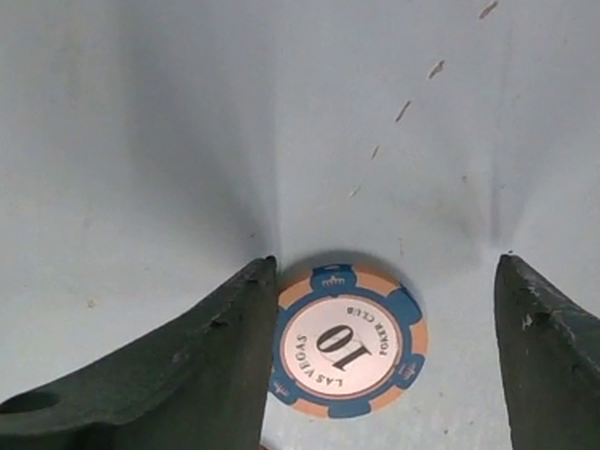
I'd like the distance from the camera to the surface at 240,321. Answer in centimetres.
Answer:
Looks like 11.6 centimetres.
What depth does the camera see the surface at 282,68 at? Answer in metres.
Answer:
Its depth is about 0.138 metres.
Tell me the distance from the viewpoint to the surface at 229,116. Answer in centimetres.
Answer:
That's 14.2 centimetres.
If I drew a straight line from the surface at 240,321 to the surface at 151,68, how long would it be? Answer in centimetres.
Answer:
Somewhere around 5.5 centimetres.
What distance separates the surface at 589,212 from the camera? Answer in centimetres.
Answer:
Somewhere near 15.0 centimetres.
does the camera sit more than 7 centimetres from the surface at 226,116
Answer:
yes
